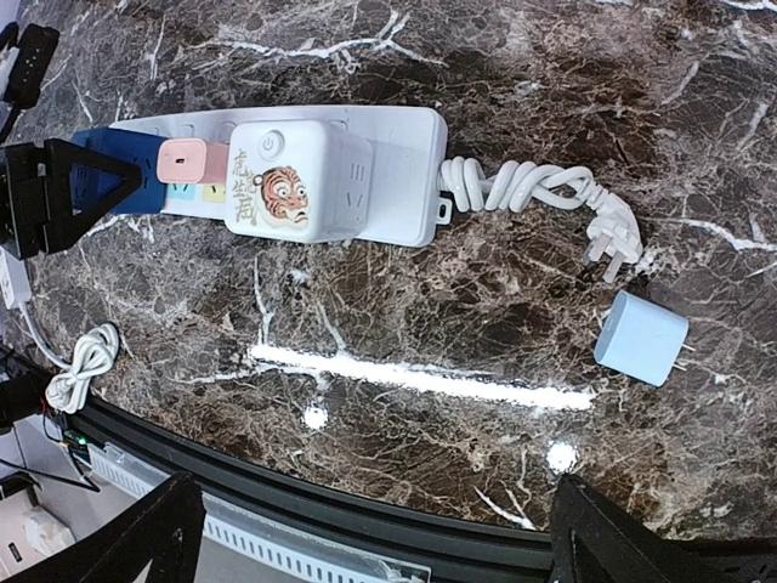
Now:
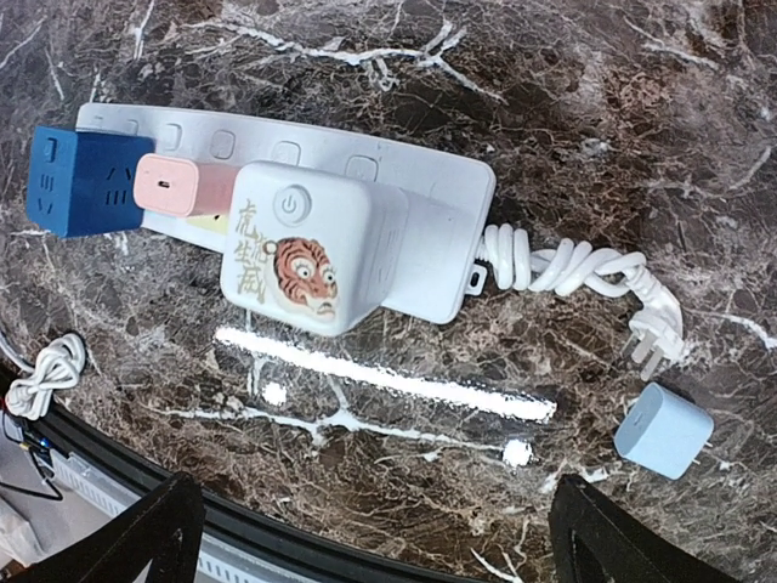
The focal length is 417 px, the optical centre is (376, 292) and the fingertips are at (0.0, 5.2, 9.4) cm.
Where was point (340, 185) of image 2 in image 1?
[304, 123]
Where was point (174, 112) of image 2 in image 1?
[186, 115]
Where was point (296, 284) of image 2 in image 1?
[278, 203]
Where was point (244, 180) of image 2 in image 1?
[236, 135]
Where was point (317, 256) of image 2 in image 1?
[291, 178]
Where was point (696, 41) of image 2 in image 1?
out of view
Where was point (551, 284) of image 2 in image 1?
[502, 200]
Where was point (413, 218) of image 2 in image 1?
[378, 161]
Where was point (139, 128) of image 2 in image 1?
[159, 132]
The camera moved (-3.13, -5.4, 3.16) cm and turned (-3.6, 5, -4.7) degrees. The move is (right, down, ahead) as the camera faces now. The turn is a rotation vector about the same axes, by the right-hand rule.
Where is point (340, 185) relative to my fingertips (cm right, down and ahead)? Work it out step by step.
In image 1: (304, 123)
Lens distortion: too large to triangulate
Depth by eye ~ 13.6 cm
Right of the camera = (x - centre x) * depth / focal length = (340 - 376) * 13.6 / 417 = -1.2 cm
Down from the camera = (y - centre y) * depth / focal length = (185 - 292) * 13.6 / 417 = -3.5 cm
From the fingertips = (right, down, depth) - fingertips = (-1.2, -3.5, 13.6) - (0.0, 5.2, 9.4) = (-1.2, -8.7, 4.2) cm
Is that point where the fingertips would close? no
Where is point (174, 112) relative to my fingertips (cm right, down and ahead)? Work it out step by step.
In image 1: (186, 115)
Lens distortion: too large to triangulate
Depth by eye ~ 21.5 cm
Right of the camera ~ -12.2 cm
Down from the camera ~ -10.9 cm
From the fingertips = (right, down, depth) - fingertips = (-12.2, -10.9, 21.5) - (0.0, 5.2, 9.4) = (-12.2, -16.1, 12.1) cm
Is that point where the fingertips would close? no
